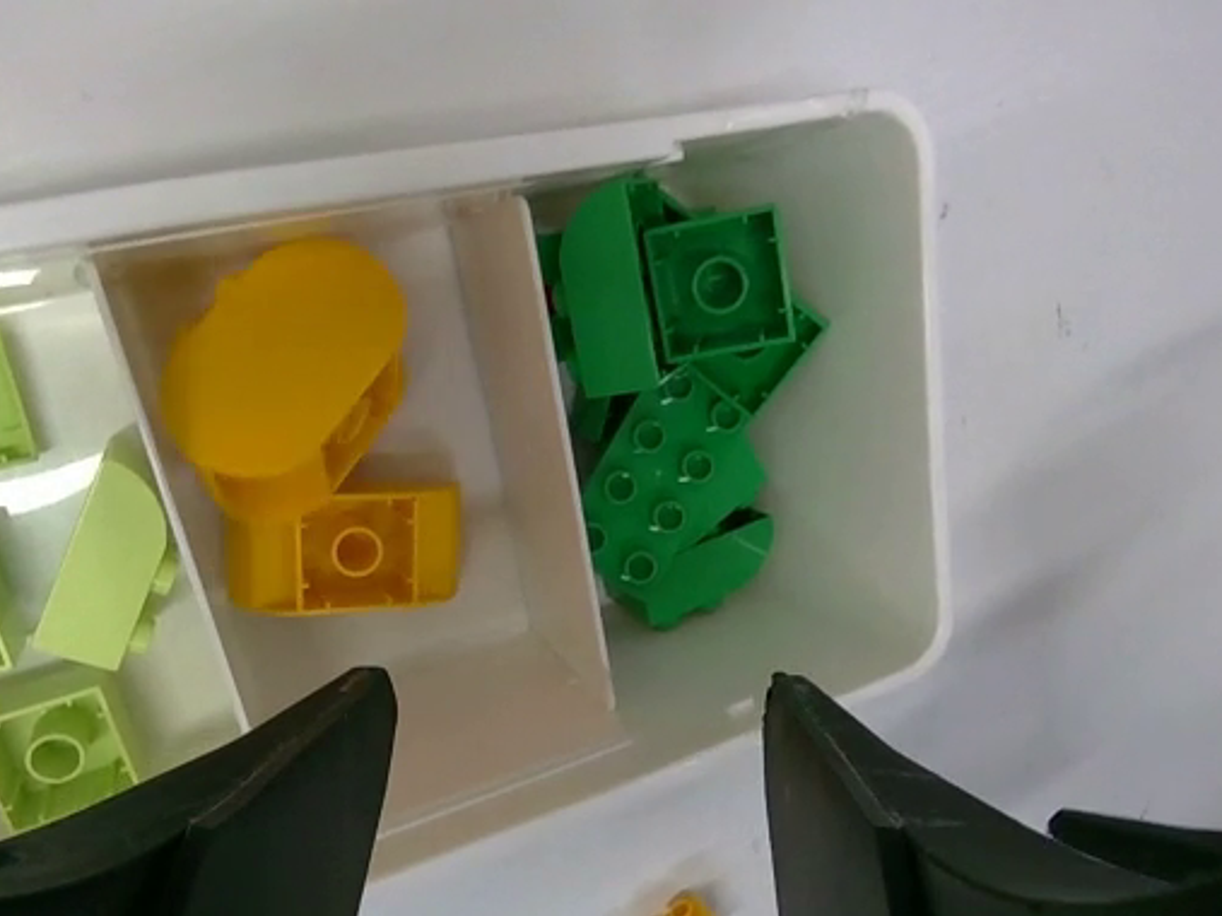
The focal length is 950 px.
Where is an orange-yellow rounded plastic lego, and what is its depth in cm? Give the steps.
Location: (280, 384)
Edge pixels: (208, 311), (370, 440)
Size in the image = √((370 - 208)² + (440 - 311)²) = 207 px
Real size ≈ 5.0 cm
Distance = focal length · real size / size in the image = 950 · 5.0 / 207 = 22.9 cm
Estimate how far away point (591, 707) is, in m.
0.259
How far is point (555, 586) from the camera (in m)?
0.260
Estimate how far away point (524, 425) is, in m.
0.244
